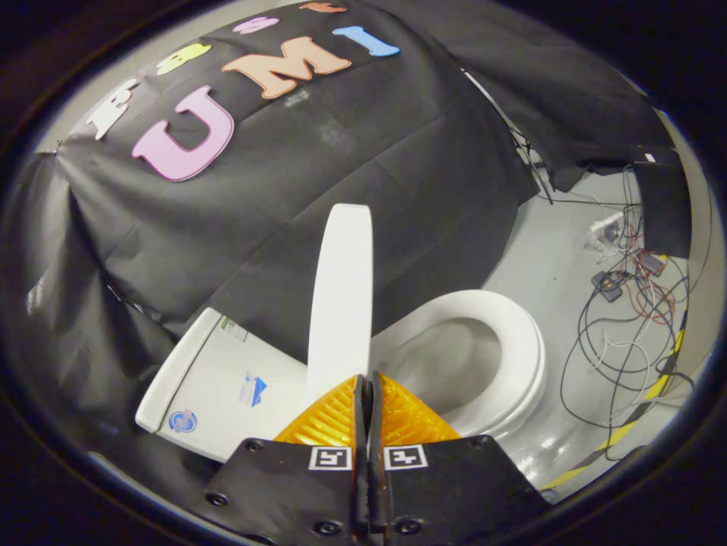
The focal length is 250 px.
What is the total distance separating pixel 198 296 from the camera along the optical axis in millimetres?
606

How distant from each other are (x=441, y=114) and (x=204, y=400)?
101.9 centimetres

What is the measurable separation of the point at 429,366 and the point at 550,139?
121.4 cm

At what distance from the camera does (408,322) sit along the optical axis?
45.3cm

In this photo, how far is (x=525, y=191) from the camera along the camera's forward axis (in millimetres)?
898

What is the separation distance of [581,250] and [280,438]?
101.0 centimetres

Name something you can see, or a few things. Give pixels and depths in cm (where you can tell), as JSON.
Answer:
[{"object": "black cloth wall", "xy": [304, 174], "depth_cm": 59.4}, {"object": "toilet lid", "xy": [341, 291]}, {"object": "pale floor", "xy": [554, 265], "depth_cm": 69.6}, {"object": "yellow-and-black tape strip", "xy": [637, 421]}]

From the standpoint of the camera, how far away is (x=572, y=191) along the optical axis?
0.864 m

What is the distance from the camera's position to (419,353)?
43.7 cm

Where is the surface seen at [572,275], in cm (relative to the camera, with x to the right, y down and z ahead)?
(69.4, 0.0, 60.8)

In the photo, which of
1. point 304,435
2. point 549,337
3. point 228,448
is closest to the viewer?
point 304,435

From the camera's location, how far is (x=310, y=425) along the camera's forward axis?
83 mm

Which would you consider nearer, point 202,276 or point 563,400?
point 563,400

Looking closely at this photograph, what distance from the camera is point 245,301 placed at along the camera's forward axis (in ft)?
2.161

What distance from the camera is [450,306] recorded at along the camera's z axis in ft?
1.353

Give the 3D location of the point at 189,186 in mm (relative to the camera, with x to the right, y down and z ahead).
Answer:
(-474, -274, 515)

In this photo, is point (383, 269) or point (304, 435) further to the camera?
point (383, 269)

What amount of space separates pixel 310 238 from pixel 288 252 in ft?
0.239
